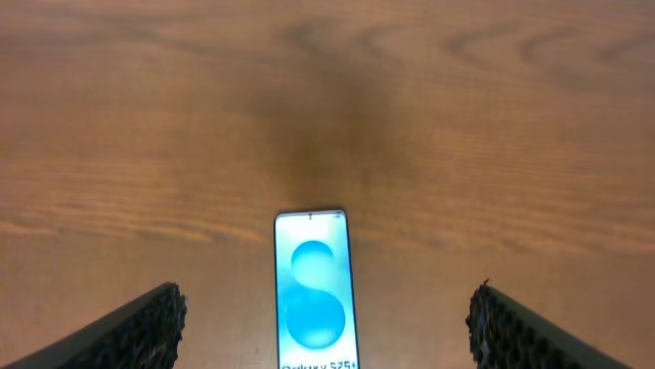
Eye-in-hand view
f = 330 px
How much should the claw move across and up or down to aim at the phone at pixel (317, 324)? left 1.1 cm, down 18.6 cm
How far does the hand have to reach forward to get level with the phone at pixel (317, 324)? ~15.4 cm
